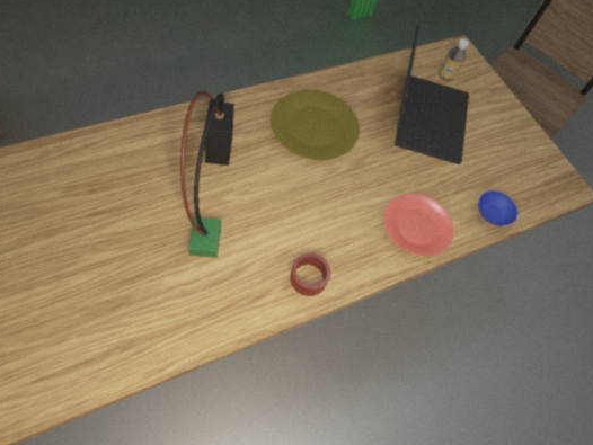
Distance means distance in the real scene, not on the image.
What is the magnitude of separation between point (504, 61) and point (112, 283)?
6.895 feet

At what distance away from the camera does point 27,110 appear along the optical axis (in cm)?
240.1

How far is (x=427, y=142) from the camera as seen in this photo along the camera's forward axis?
4.903 ft

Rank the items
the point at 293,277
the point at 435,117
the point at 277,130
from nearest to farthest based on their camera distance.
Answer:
the point at 293,277
the point at 277,130
the point at 435,117

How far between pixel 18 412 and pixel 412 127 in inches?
49.82

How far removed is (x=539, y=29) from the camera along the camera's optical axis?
2.318 metres

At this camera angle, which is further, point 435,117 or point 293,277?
point 435,117

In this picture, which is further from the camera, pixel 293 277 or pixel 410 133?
pixel 410 133

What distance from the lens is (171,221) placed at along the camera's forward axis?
1253 millimetres

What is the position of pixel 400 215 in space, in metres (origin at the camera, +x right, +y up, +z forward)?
(0.288, 0.018, 1.359)

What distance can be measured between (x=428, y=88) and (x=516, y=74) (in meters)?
0.991

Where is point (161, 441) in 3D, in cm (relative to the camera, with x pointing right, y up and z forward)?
(-49.6, -80.5, 176.9)

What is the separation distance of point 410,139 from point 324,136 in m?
0.266

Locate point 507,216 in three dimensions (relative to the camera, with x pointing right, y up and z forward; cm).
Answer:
(60.2, 1.6, 140.3)

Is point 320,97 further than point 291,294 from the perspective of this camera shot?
Yes

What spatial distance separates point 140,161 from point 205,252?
341mm

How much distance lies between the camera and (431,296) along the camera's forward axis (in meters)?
2.221

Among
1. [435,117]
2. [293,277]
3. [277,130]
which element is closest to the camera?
[293,277]

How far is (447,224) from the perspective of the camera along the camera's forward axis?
1354 millimetres

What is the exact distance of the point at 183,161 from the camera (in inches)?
42.23

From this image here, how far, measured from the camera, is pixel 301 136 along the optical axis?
1446 millimetres

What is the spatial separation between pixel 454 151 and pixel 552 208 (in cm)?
33.0

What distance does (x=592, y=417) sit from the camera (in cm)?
205.2
